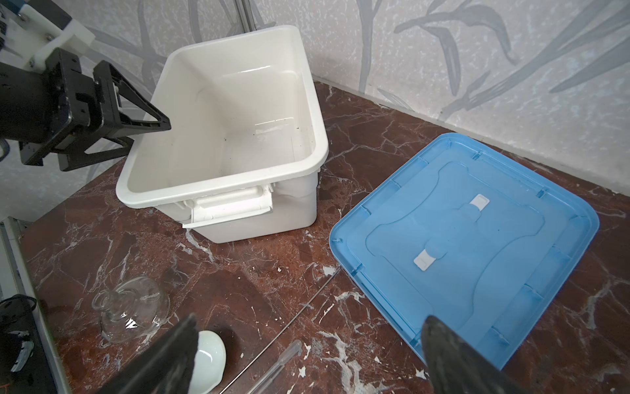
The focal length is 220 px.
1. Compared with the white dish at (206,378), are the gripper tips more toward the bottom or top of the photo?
The gripper tips are nearer the top of the photo than the white dish at (206,378).
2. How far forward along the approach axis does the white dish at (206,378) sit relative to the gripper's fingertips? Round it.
It's 0.09 meters.
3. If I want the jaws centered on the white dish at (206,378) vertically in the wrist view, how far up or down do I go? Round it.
0.23 meters down in the wrist view.
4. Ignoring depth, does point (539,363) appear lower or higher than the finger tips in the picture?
In the picture, point (539,363) appears lower than the finger tips.
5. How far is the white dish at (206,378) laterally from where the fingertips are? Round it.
Roughly 0.12 meters to the left.
